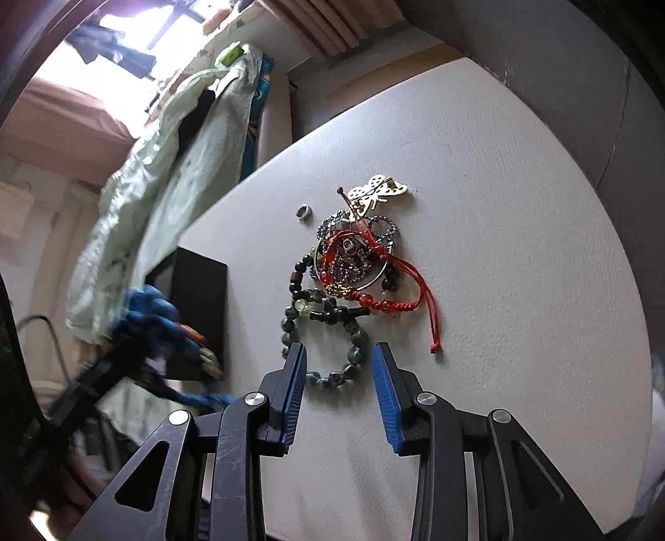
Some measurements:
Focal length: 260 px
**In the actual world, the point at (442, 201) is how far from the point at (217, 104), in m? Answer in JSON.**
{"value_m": 0.785}

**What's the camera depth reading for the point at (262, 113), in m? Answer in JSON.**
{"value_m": 0.727}

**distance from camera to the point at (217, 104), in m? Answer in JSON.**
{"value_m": 0.570}

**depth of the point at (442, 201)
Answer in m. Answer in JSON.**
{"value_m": 0.132}

